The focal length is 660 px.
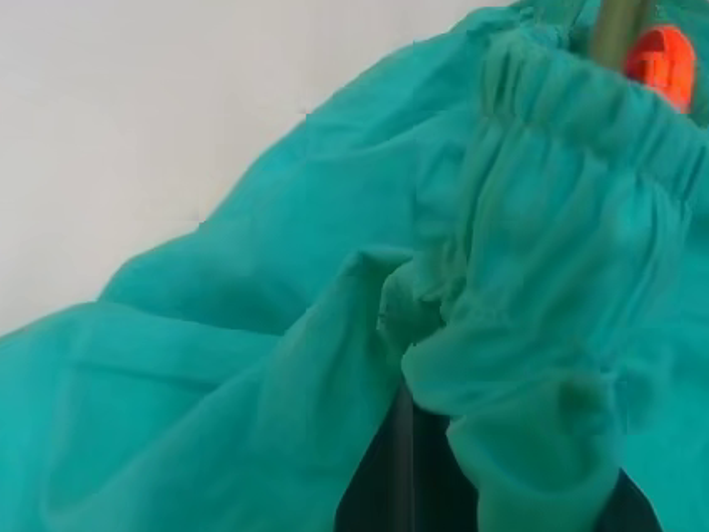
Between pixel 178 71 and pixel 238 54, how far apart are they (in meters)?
0.022

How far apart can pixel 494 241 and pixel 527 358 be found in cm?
1.2

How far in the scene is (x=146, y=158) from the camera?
8.81 inches

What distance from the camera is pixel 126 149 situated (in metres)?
0.226

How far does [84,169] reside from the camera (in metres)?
0.222

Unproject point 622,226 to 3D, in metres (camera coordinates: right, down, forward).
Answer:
(0.024, -0.004, 0.059)

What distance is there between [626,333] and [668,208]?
1.2cm

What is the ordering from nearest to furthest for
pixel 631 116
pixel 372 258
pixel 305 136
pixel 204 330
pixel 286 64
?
pixel 631 116
pixel 372 258
pixel 204 330
pixel 305 136
pixel 286 64

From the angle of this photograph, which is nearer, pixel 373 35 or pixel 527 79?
pixel 527 79

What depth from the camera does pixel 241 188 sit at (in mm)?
179

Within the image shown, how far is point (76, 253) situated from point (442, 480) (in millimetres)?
171

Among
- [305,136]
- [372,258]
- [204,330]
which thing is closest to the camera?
[372,258]

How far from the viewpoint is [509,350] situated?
0.202ft

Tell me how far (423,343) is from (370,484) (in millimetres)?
14

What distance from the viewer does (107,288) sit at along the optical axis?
157 mm

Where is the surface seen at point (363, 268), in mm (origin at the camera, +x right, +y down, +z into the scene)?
(2, 1, 109)

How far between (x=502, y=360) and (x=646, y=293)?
0.015 meters

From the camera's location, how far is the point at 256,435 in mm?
106

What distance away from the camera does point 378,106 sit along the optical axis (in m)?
0.190

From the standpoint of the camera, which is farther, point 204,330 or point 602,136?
point 204,330

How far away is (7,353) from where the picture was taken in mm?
146

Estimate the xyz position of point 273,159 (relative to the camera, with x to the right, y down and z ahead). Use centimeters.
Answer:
(-2.1, -2.8, 18.3)

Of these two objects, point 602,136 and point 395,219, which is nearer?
point 602,136
